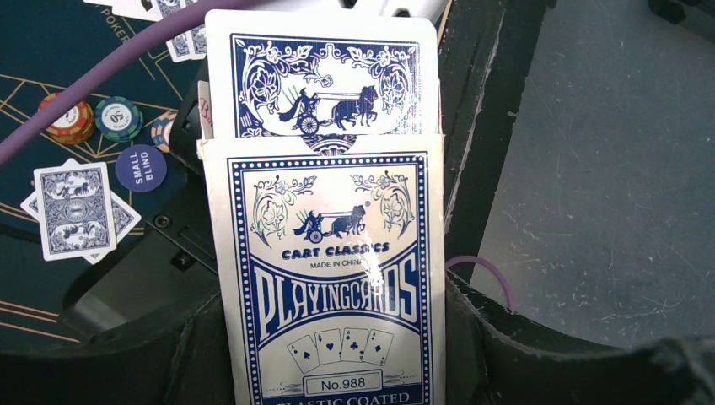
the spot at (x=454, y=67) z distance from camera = 41.9 cm
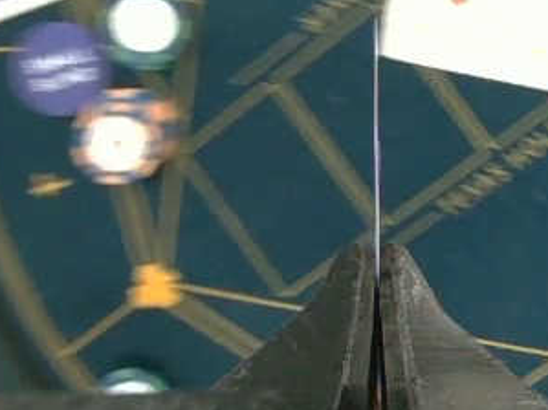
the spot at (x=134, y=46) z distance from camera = 39.5 cm
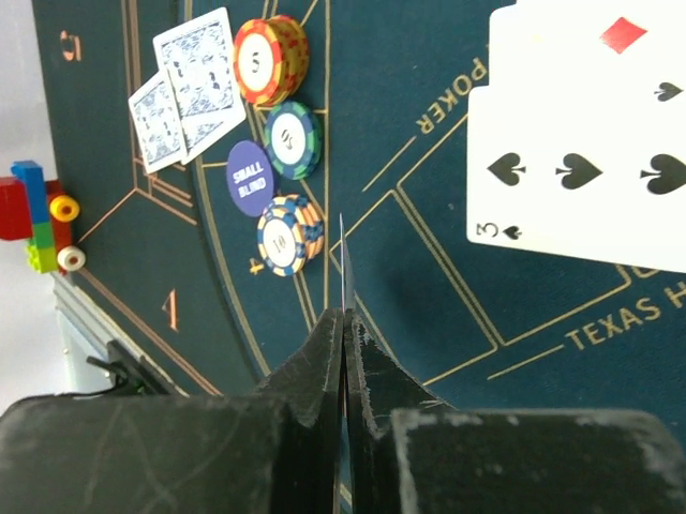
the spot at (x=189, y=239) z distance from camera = 37.8 cm
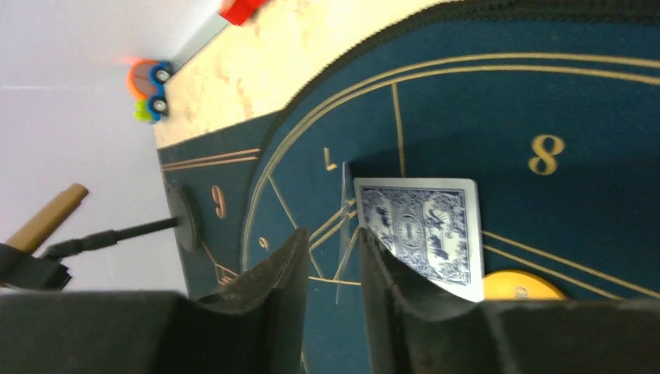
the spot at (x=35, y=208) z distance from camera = 57.4 cm
